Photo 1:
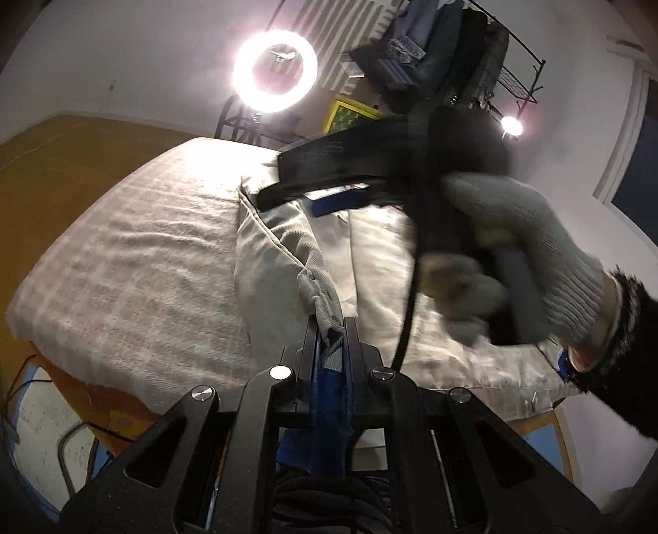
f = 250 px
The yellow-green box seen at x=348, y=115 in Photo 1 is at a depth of forty inches.
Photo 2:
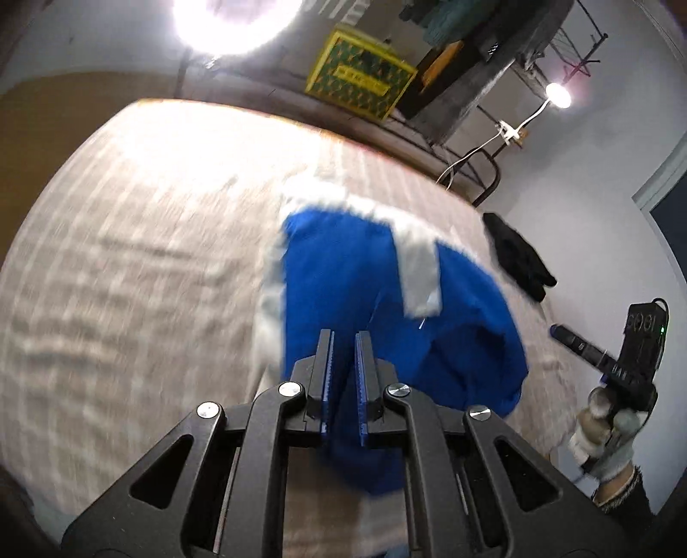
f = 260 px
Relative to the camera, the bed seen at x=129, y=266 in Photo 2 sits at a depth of nine inches.
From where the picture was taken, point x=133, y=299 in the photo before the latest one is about seven inches away.
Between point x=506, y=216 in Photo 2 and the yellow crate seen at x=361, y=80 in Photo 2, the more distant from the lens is point x=506, y=216 in Photo 2.
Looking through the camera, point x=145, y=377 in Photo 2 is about seven inches away.
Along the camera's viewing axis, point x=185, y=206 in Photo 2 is eleven inches out.
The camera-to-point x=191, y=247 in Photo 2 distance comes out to ten inches.
